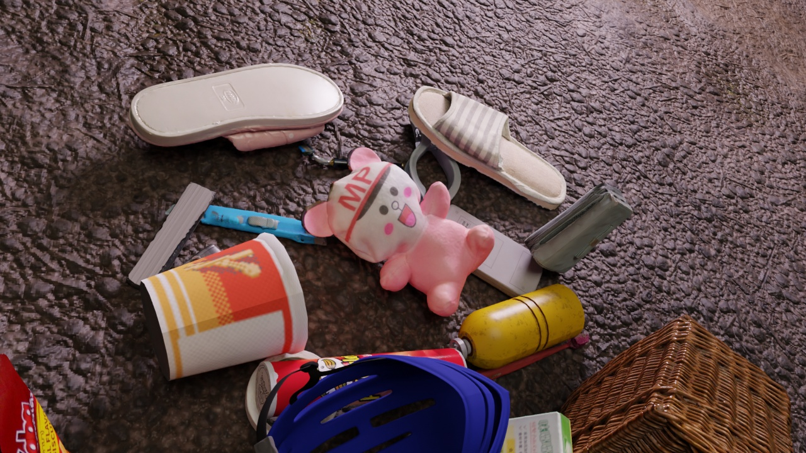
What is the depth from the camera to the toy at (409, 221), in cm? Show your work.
Edge pixels: (313, 205), (455, 311)
Real size across the line of sight ≈ 21.1 cm
Apparent size = √((455 - 313)² + (311 - 205)²) = 177 px
Focal length ≈ 580 px
Depth = focal length × real size / apparent size = 580 × 21.1 / 177 = 69.1 cm
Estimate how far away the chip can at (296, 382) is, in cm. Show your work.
Edge pixels: (245, 409), (458, 350)
Real size across the line of sight ≈ 22.4 cm
Apparent size = √((458 - 245)² + (409 - 350)²) = 221 px
Depth = focal length × real size / apparent size = 580 × 22.4 / 221 = 58.8 cm
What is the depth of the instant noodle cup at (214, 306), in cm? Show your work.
Edge pixels: (146, 323), (301, 287)
Real size across the line of sight ≈ 15.1 cm
Apparent size = √((301 - 146)² + (323 - 287)²) = 159 px
Depth = focal length × real size / apparent size = 580 × 15.1 / 159 = 55.1 cm
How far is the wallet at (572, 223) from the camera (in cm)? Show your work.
Edge pixels: (536, 262), (623, 197)
Real size across the line of sight ≈ 14.0 cm
Apparent size = √((623 - 536)² + (262 - 197)²) = 109 px
Depth = focal length × real size / apparent size = 580 × 14.0 / 109 = 74.5 cm
